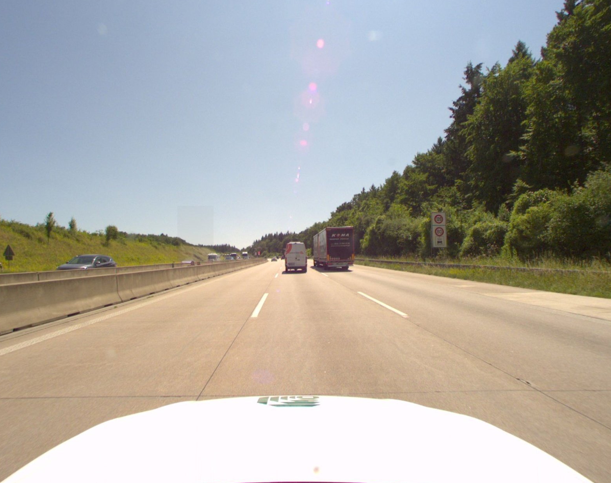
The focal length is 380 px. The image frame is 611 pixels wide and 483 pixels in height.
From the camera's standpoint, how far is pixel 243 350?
612cm

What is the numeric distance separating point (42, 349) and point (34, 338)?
3.83 feet

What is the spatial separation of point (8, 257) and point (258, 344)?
38148 mm

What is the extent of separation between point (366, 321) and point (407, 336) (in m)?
1.73

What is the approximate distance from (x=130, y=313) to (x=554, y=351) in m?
9.85

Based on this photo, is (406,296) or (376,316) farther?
(406,296)

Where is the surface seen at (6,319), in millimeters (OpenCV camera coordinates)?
(-6457, 1676, 7740)

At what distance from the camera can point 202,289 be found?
1849 centimetres

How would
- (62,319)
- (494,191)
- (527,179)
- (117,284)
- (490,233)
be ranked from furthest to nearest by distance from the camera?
1. (494,191)
2. (527,179)
3. (490,233)
4. (117,284)
5. (62,319)

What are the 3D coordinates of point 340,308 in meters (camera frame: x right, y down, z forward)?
(0.95, 1.88, 10.73)

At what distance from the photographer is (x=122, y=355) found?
575 centimetres

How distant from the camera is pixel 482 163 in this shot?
55866 millimetres

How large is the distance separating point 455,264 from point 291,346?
2324 centimetres

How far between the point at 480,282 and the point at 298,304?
11647mm

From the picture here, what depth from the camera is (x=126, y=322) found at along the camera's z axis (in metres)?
8.90

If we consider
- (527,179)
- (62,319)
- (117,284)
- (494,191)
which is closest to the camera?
(62,319)

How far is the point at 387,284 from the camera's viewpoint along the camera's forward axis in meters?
18.8

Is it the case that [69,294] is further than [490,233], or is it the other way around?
[490,233]

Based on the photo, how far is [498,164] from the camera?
51989 mm

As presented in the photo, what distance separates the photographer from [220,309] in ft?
36.3

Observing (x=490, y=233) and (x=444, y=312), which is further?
(x=490, y=233)

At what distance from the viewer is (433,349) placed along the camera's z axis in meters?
6.06

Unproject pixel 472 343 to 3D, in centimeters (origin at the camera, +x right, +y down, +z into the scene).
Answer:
(278, 170, 650)
